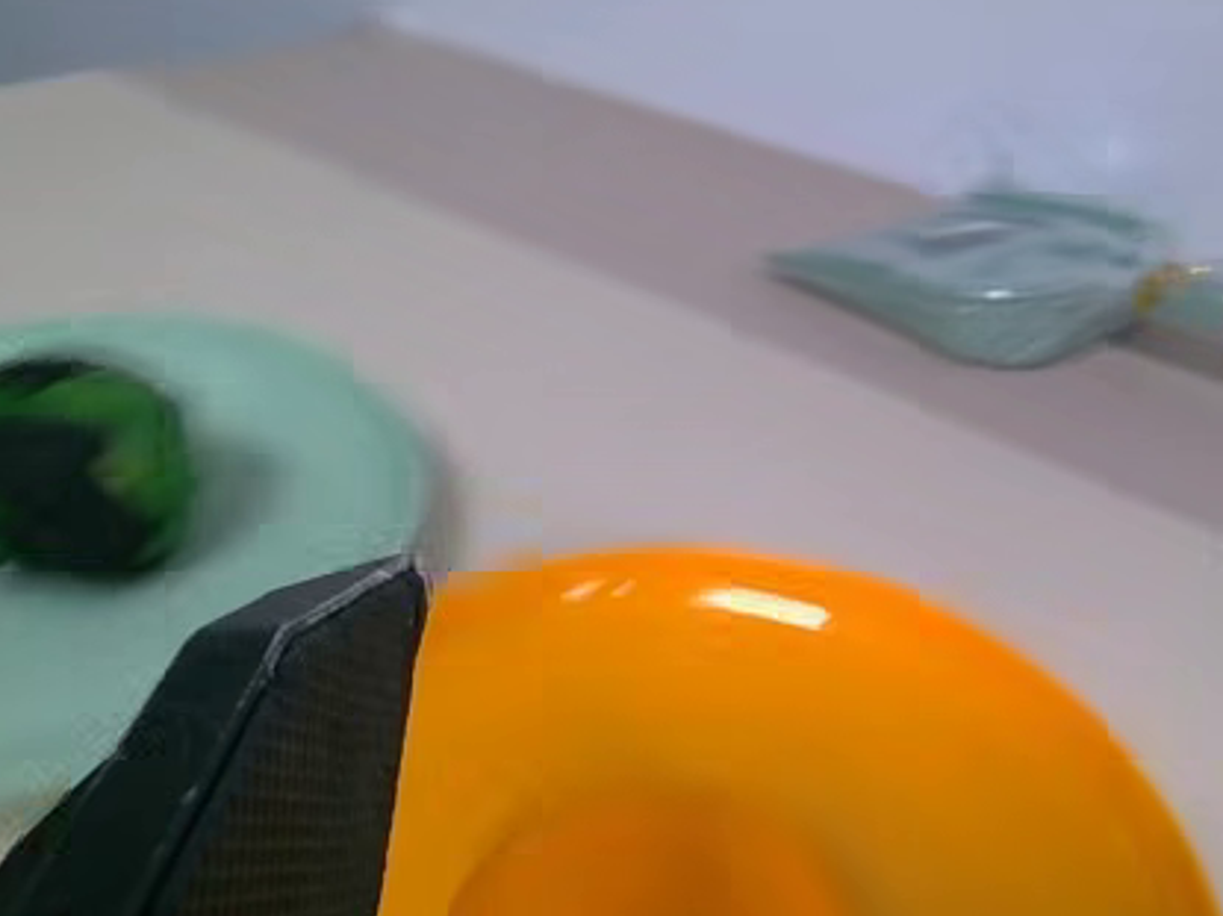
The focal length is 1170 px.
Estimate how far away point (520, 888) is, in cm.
23.2
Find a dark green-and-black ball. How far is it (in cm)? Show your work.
Position in the image: (66, 463)
Edge pixels: (66, 357), (66, 572)
Span in the image = 572 − 357 = 215 px
Real span ≈ 5.5 cm
Depth = focal length × real span ÷ span in the image = 1170 × 5.5 ÷ 215 = 29.9 cm
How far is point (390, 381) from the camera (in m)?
0.401
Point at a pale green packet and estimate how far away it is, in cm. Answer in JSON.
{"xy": [1009, 275], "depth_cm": 49.1}
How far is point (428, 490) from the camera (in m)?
0.347
